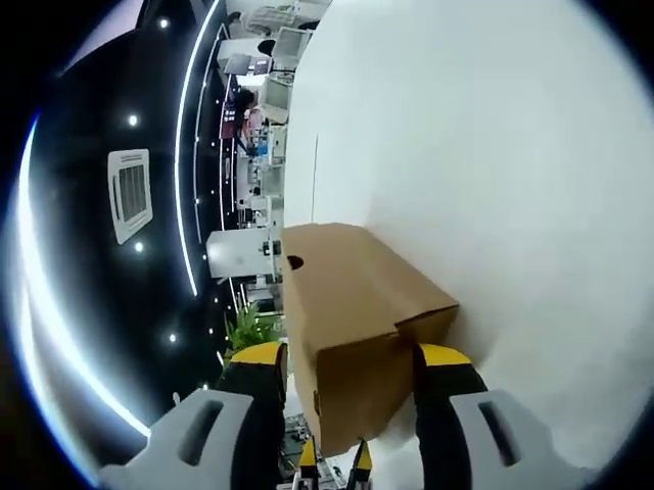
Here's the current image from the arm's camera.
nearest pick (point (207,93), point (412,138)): Point (412,138)
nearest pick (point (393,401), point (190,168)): Point (393,401)
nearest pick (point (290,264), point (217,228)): Point (290,264)
